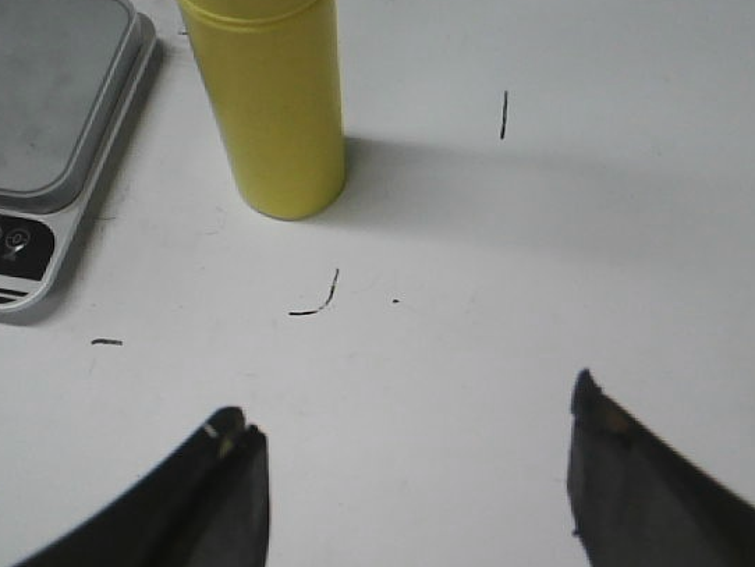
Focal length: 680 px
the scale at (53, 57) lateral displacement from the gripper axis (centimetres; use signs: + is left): 19.9
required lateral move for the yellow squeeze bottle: left
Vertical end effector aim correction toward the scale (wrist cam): up
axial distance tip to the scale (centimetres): 30.3
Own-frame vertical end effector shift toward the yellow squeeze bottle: up
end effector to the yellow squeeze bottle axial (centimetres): 17.2
